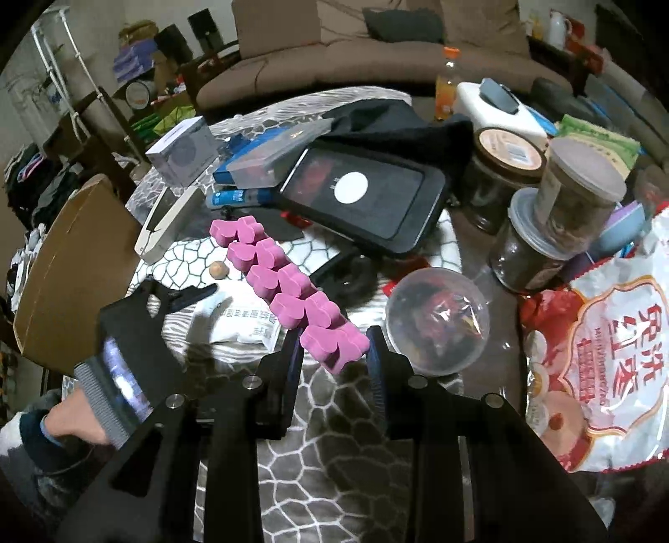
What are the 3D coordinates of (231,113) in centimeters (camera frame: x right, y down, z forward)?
(-50.0, -77.6, 104.5)

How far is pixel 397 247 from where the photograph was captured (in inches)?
8.46

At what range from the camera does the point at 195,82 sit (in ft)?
3.03

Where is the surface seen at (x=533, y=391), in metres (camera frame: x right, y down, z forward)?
(0.182, 0.110, 0.160)

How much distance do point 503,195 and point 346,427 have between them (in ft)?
0.95

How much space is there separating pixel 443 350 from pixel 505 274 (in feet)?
0.45

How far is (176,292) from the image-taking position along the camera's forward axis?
205 millimetres

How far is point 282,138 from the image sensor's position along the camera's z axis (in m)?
0.35

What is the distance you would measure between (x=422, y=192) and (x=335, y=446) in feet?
0.80

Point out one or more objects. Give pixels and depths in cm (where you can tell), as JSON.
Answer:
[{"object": "brown cardboard box", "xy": [75, 267]}, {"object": "patterned tablecloth", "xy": [334, 417], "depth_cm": 20.8}]

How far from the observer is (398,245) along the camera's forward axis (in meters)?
0.21

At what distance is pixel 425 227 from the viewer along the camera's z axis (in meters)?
0.21

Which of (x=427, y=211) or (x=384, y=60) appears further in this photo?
(x=384, y=60)

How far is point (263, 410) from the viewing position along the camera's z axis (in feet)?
0.22

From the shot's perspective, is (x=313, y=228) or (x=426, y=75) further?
(x=426, y=75)

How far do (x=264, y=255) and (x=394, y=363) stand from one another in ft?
0.27

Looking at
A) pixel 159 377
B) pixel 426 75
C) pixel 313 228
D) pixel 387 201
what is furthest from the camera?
pixel 426 75

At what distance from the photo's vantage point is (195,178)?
1.492 feet
